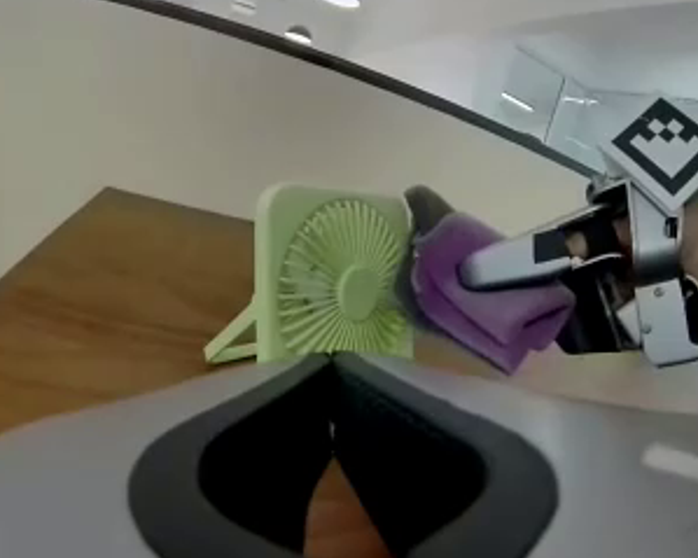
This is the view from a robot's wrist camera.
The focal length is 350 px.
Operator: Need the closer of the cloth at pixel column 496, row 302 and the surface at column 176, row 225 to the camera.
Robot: the cloth at pixel column 496, row 302
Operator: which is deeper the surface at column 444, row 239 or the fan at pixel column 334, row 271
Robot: the surface at column 444, row 239
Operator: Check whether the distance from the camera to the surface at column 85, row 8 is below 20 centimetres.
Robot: nope
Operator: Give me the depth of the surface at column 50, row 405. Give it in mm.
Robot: about 166 millimetres
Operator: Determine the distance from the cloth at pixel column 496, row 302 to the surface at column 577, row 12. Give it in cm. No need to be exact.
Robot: about 288 centimetres
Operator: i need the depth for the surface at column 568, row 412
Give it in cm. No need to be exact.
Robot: about 7 centimetres
